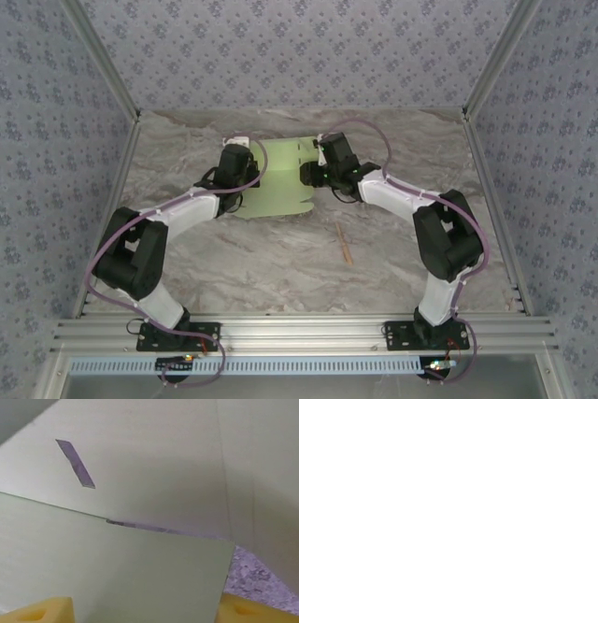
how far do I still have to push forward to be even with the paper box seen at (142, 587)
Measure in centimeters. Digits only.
1.1
